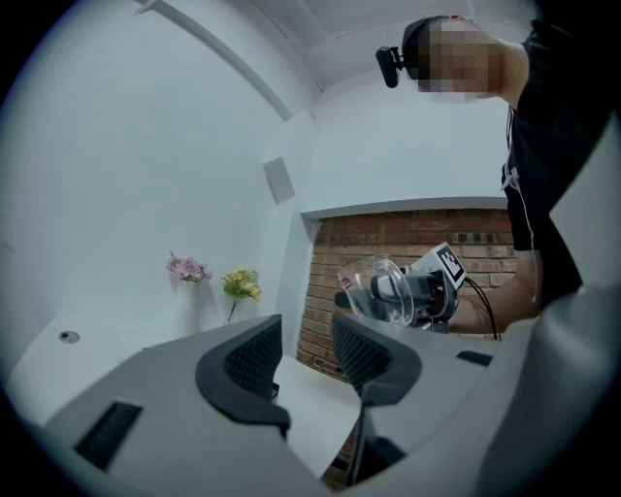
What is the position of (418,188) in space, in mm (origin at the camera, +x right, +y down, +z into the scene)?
(420, -227, 468)

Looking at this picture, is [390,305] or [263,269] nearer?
[390,305]

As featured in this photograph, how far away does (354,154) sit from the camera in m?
0.676

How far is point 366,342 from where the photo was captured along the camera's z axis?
0.073 meters

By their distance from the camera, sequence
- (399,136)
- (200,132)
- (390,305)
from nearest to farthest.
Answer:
1. (390,305)
2. (200,132)
3. (399,136)

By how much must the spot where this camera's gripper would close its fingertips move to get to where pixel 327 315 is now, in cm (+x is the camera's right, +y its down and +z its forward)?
(7.8, 28.1, 56.1)

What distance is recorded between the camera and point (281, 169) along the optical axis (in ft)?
2.234

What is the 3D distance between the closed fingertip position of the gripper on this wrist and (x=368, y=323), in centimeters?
3.8

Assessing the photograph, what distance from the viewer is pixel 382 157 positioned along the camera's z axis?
58.6 centimetres

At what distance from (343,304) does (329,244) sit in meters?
0.575

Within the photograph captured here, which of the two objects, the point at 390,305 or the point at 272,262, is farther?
the point at 272,262

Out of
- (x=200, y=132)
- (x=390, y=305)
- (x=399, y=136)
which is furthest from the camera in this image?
(x=399, y=136)

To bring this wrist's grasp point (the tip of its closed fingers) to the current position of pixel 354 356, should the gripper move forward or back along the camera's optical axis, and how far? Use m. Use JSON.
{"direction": "back", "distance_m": 0.028}

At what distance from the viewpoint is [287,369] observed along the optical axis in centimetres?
41.6

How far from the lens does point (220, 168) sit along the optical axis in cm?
53.1

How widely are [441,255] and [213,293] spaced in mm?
697

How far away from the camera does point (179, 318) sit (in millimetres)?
346

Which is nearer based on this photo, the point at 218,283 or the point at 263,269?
the point at 218,283

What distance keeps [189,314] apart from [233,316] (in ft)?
0.641

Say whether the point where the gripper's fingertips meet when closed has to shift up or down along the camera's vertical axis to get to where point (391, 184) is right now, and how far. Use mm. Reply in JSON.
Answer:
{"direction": "up", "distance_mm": 312}

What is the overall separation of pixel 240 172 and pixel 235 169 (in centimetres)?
2.8

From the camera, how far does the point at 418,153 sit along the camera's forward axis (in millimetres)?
495

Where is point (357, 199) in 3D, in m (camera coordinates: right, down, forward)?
(0.206, -0.207, 0.600)

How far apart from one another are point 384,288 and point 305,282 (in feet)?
2.160

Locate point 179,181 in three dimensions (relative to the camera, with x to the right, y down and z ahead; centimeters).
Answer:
(-47.3, -24.0, 39.8)

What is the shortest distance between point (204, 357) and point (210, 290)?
1.925ft

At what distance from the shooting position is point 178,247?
41.1 cm
